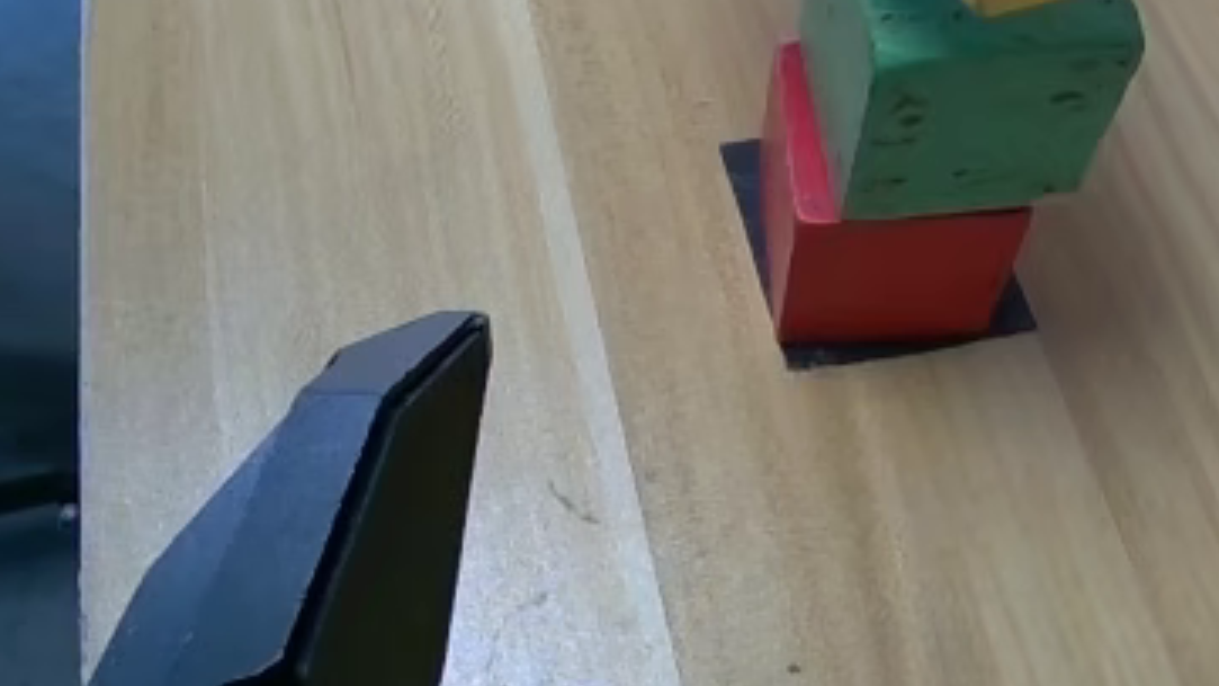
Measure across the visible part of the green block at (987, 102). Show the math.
Physical span ≈ 5.1 cm
Edge pixels: (800, 18), (1096, 151)
Span in the image = sqrt((1096 - 800)^2 + (151 - 18)^2) = 325 px
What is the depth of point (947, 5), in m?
0.180
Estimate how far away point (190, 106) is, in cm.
25.6
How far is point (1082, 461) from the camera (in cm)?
23.1
